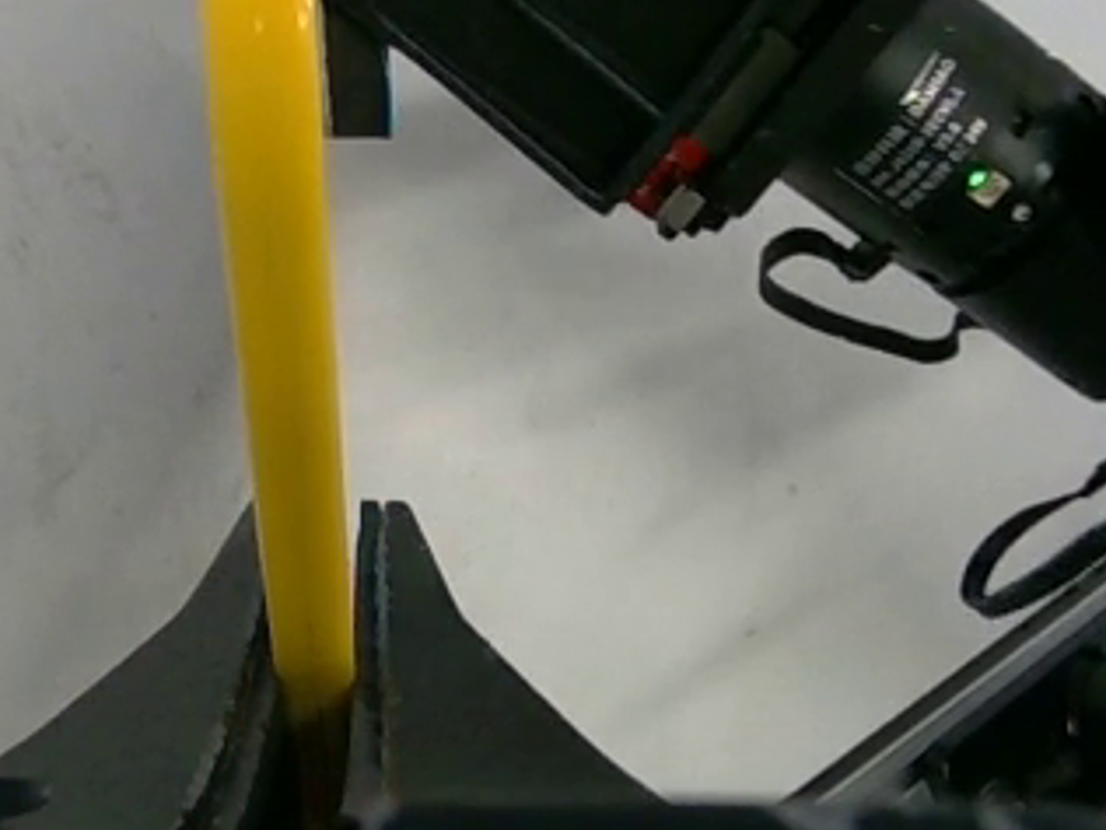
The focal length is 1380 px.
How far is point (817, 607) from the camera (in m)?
0.50
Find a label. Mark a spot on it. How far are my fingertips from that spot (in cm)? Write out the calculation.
Where the fingertips would meet: at (352, 531), depth ~ 14.9 cm
Label: at (922, 148), depth ~ 28.7 cm
Ahead = object depth - fingertip depth = 28.7 - 14.9 = 13.8 cm
Right of the fingertips ~ 11.4 cm
Down from the fingertips ~ -6.4 cm
Total distance = sqrt(ahead**2 + right**2 + down**2) = sqrt(13.8**2 + 11.4**2 + (-6.4)**2) = 19.0 cm
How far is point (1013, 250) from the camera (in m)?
0.30
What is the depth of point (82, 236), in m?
0.37
